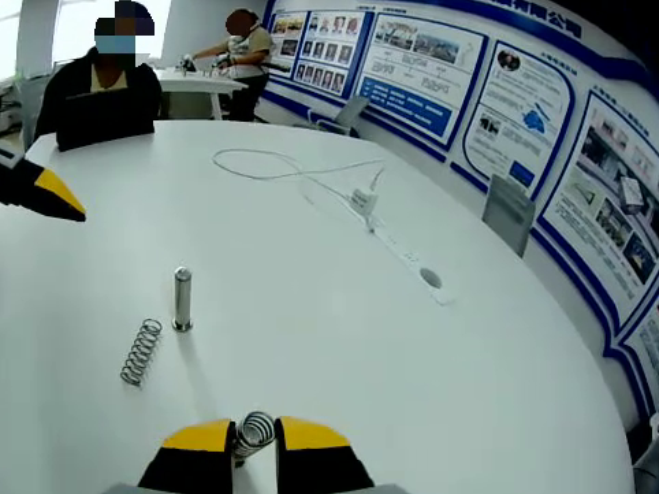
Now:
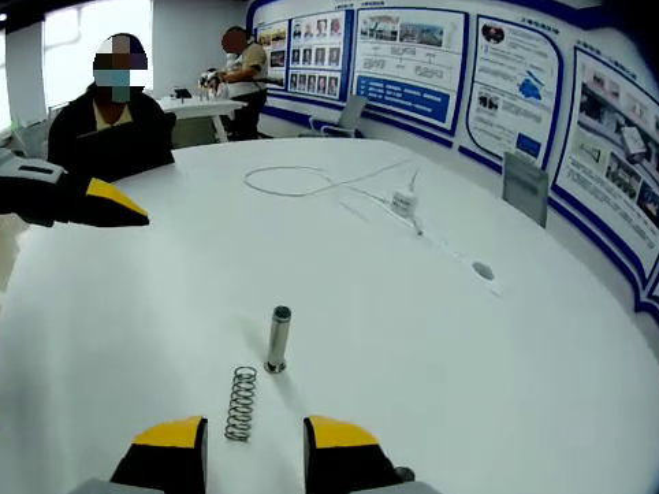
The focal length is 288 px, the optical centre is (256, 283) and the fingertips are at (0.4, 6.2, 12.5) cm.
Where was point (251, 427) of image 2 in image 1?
[145, 373]
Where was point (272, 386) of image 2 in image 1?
[175, 342]
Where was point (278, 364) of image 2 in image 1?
[184, 323]
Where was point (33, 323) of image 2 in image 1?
out of view
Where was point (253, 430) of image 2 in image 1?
[147, 377]
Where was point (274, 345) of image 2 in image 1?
[178, 304]
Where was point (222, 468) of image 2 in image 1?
[114, 406]
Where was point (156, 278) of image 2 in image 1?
[104, 237]
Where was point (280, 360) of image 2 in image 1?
[186, 320]
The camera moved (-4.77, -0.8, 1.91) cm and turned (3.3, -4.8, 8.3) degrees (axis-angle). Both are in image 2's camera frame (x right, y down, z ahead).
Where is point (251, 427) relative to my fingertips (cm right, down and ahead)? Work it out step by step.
Match in image 1: (145, 373)
Lens distortion: too large to triangulate
Estimated depth ≈ 17.2 cm
Right of the camera ≈ -0.4 cm
Down from the camera ≈ 9.4 cm
Offset = (right, down, depth) − fingertips = (-0.4, 9.4, 17.2) − (0.4, 6.2, 12.5) = (-0.8, 3.2, 4.7) cm
If I closed now, would that point be between the fingertips? no
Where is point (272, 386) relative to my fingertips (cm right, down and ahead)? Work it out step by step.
Match in image 1: (175, 342)
Lens distortion: small
Without the rotation = (175, 342) rotated by (-3.3, 4.8, -8.3) degrees = (210, 368)
Disparity in x = 210 − 272 = -62 px
Pixels from centre = 210 − 256 = -46 px
Depth = (focal length × move right − pixels from centre × move ahead) / disparity = (288 × (-4.77) − (-46) × 1.91) / (-62) = (-1373.76 − (-87.86)) / (-62) = -1285.9 / (-62) = 20.7 cm
Right of the camera ≈ 1.2 cm
Down from the camera ≈ 7.7 cm
Offset = (right, down, depth) − fingertips = (1.2, 7.7, 20.7) − (0.4, 6.2, 12.5) = (0.8, 1.5, 8.2) cm
If I closed now, would that point be between the fingertips? no
